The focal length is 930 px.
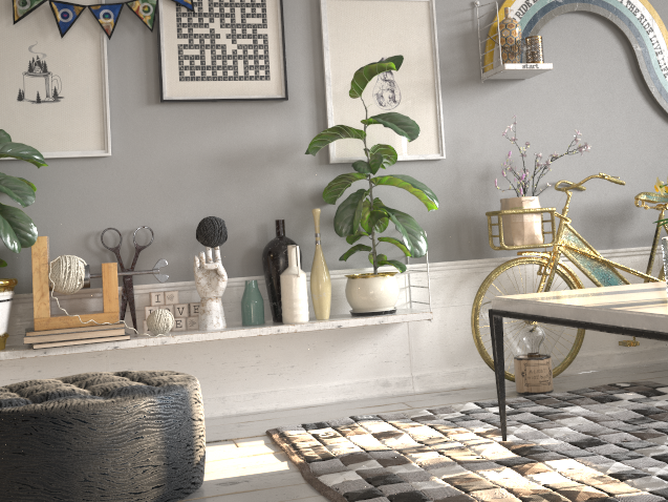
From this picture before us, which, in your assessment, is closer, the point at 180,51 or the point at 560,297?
the point at 560,297

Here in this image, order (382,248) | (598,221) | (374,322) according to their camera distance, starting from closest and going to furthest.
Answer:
(374,322), (382,248), (598,221)

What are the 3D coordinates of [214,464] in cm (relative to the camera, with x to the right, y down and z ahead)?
(-41, 73, 328)

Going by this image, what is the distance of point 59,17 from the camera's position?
13.1 ft

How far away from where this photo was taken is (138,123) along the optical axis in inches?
162

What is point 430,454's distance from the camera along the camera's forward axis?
308 cm

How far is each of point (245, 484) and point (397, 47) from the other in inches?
90.4

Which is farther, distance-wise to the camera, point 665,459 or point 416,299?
point 416,299

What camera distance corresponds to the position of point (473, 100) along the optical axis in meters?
4.53

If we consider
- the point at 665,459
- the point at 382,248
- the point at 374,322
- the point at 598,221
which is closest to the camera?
the point at 665,459

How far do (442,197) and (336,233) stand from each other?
559 millimetres

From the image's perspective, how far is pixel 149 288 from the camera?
4115 mm

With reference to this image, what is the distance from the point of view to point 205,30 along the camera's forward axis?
4.18 m

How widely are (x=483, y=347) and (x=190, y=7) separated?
205cm

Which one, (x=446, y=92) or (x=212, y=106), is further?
(x=446, y=92)

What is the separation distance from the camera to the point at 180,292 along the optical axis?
4.17 m

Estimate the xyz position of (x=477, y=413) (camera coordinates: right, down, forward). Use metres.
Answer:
(0.57, 0.64, 3.71)

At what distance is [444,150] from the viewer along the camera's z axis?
4.45 m

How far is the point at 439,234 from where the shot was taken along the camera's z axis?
14.7ft

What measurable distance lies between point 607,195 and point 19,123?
285 centimetres

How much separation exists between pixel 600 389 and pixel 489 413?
2.03ft

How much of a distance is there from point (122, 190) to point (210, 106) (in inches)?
21.3

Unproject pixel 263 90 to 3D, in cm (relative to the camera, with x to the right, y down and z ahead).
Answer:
(-32, -74, 424)
